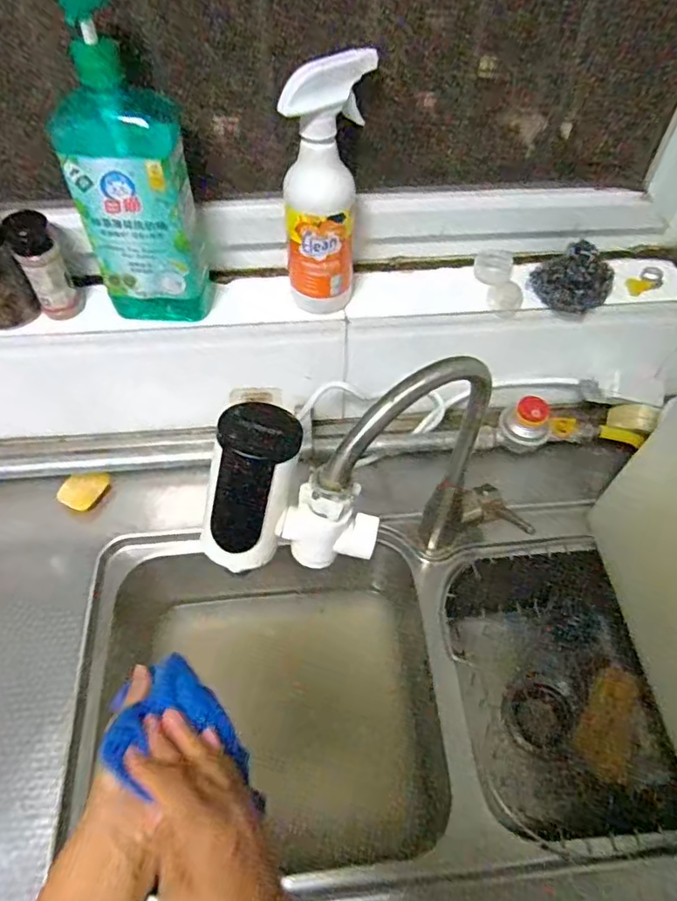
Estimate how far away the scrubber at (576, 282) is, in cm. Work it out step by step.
Edges: (542, 304), (607, 261)
Physical size ≈ 8.1 cm
Size in the image = √((607 - 542)² + (304 - 261)²) = 78 px
Focal length ≈ 590 px
Depth = focal length · physical size / size in the image = 590 · 8.1 / 78 = 61.3 cm
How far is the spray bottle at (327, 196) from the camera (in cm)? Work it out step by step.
Edges: (333, 54), (303, 310)
Physical size ≈ 24.0 cm
Size in the image = √((333 - 303)² + (310 - 54)²) = 258 px
Depth = focal length · physical size / size in the image = 590 · 24.0 / 258 = 54.9 cm
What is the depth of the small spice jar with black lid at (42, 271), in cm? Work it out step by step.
Edges: (16, 211), (69, 318)
Physical size ≈ 11.7 cm
Size in the image = √((69 - 16)² + (318 - 211)²) = 119 px
Depth = focal length · physical size / size in the image = 590 · 11.7 / 119 = 58.0 cm
